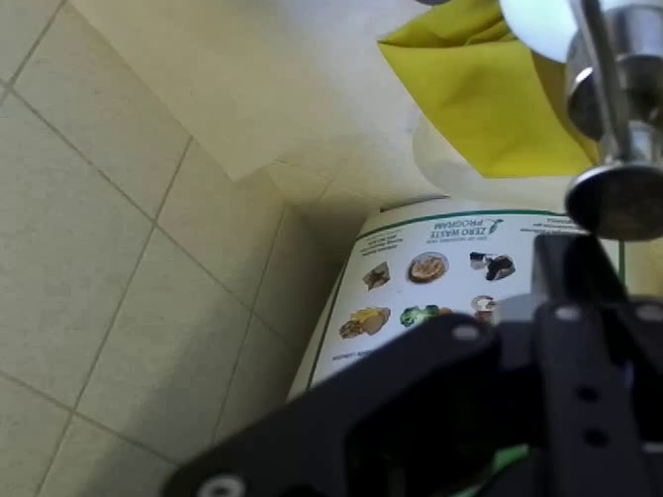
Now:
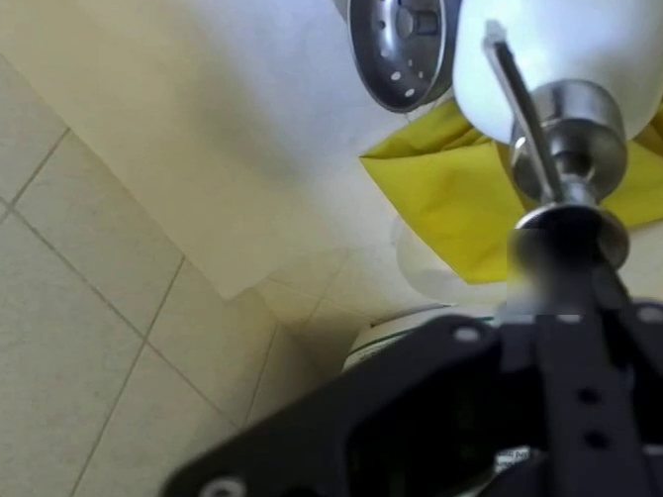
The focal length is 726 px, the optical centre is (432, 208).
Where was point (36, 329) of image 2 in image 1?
[43, 215]
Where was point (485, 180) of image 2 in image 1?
[513, 79]
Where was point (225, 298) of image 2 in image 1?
[233, 179]
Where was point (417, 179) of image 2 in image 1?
[439, 72]
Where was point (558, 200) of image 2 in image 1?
[624, 157]
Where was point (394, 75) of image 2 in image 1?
out of view
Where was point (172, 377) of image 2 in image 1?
[182, 260]
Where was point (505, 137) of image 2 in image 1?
[557, 56]
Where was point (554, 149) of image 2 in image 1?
[620, 88]
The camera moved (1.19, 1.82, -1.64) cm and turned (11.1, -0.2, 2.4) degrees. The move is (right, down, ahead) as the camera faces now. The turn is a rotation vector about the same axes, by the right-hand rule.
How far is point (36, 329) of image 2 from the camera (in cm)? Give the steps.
Same point in image 1: (43, 215)
Lens distortion: small
With the camera's turn undone = (43, 215) rotated by (-11.1, 0.2, -2.4) degrees = (41, 374)
Disparity in y = 374 - 329 = 45 px
Pixels from centre = 374 - 208 = 166 px
Depth = (focal length × move down - pixels from centre × move ahead) / disparity = (726 × 1.82 - 166 × (-1.64)) / 45 = (1321.32 - (-272.24)) / 45 = 1593.56 / 45 = 35.4 cm
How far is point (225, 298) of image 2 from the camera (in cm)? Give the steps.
Same point in image 1: (233, 179)
Lens distortion: small
With the camera's turn undone = (233, 179) rotated by (-11.1, 0.2, -2.4) degrees = (235, 329)
Disparity in y = 329 - 298 = 31 px
Pixels from centre = 329 - 208 = 121 px
Depth = (focal length × move down - pixels from centre × move ahead) / disparity = (726 × 1.82 - 121 × (-1.64)) / 31 = (1321.32 - (-198.44)) / 31 = 1519.76 / 31 = 49.0 cm
